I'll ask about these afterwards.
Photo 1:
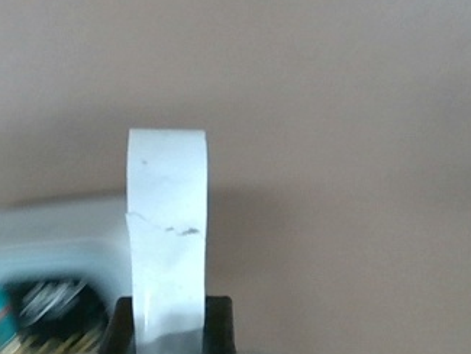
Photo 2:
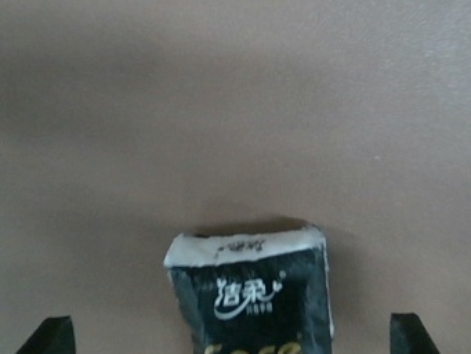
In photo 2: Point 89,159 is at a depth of 195 mm.
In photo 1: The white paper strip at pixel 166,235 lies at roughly 140 mm from the camera.
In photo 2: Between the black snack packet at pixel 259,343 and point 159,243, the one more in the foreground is the black snack packet at pixel 259,343.
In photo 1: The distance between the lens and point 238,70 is 328 mm.
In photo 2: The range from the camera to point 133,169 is 194 mm.
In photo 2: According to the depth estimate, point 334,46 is 177 mm from the camera.
